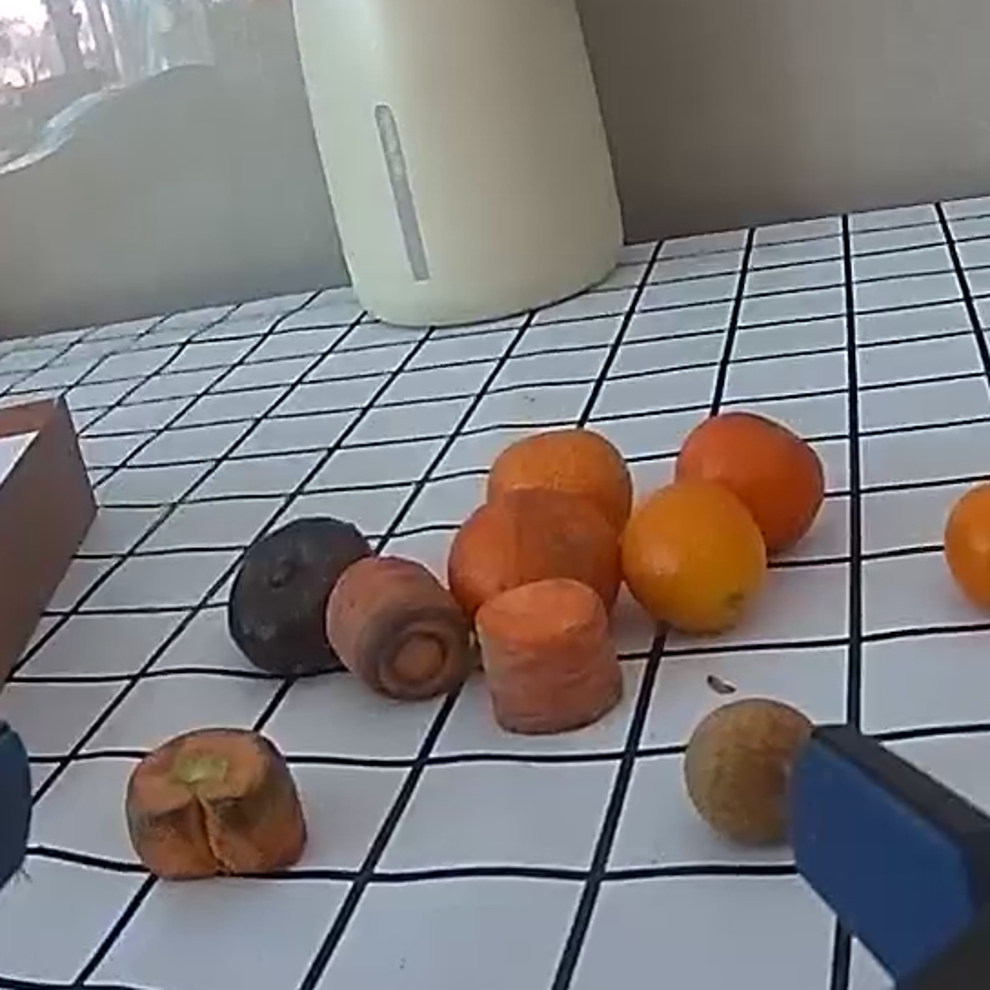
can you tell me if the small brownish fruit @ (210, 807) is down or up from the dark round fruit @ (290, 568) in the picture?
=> Down.
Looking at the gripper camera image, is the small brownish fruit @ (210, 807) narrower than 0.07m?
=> Yes.
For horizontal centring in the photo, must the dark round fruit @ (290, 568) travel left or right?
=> Right.
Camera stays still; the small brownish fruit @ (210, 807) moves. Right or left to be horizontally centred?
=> Right.
